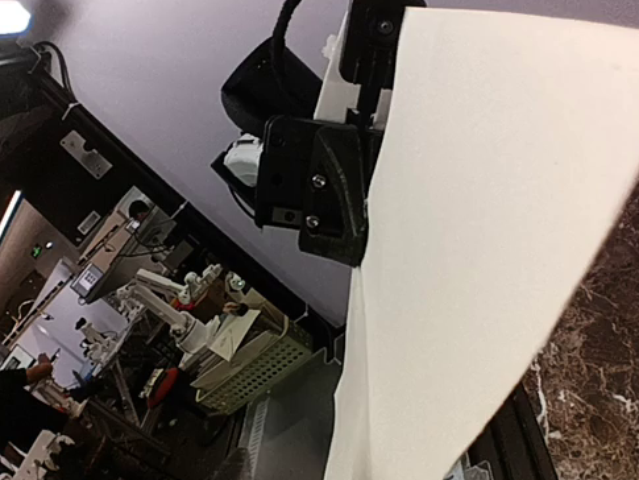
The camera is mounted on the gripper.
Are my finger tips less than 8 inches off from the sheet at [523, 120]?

Yep

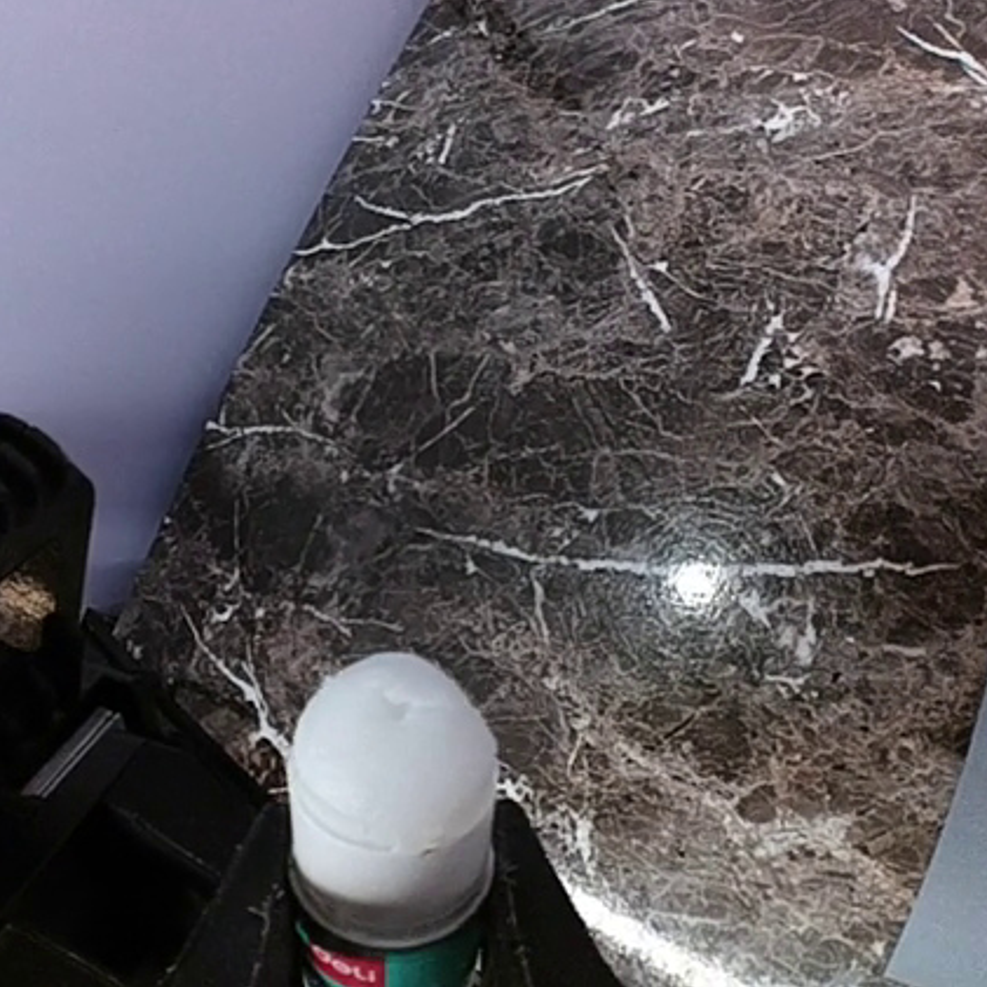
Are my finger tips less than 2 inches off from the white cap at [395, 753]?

Yep

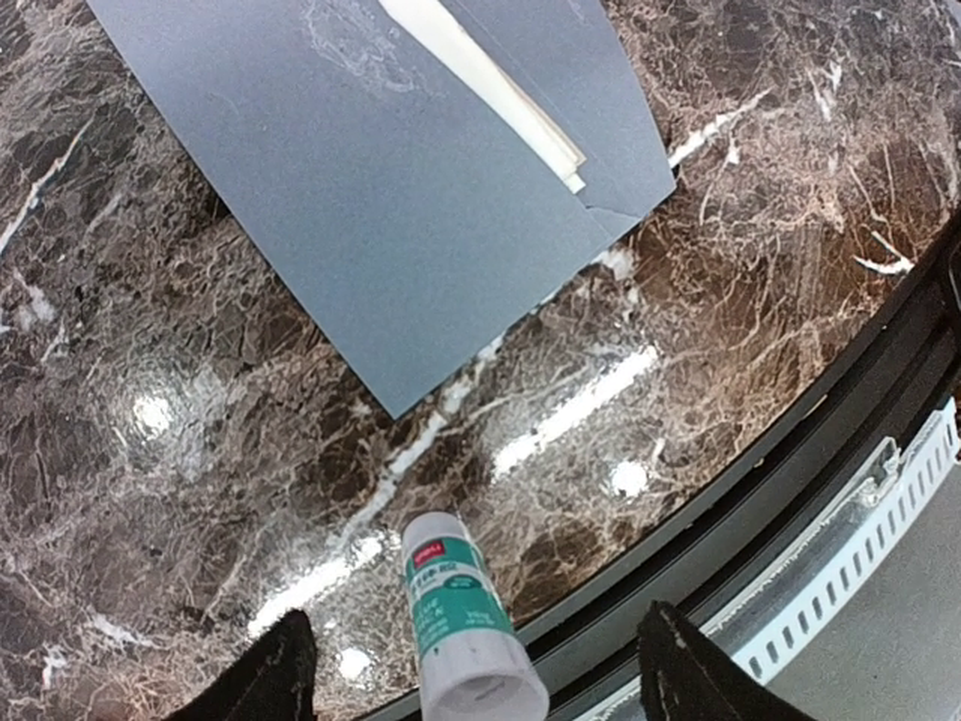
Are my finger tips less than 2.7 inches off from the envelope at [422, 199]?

Nope

